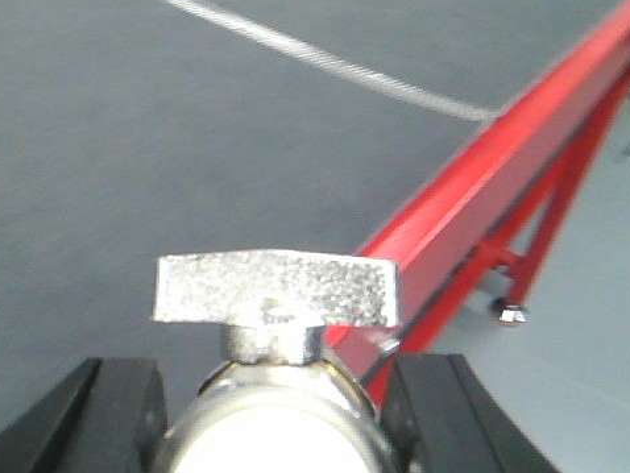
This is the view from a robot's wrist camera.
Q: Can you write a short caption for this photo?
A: A silver metal part with a flat T-shaped handle sits near the gripper, with a dark grey surface and a red frame behind it.
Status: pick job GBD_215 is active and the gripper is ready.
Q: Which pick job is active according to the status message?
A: The active pick job is GBD_215.
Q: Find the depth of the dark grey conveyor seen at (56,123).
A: 58.4 centimeters
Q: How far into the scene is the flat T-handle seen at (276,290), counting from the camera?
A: 11.5 centimeters
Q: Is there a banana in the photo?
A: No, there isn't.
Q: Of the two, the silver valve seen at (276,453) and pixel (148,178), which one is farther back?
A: pixel (148,178)
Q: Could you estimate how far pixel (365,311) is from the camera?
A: 11.5 centimeters
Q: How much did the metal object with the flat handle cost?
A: The photo doesn't show what it cost, so I can't tell.
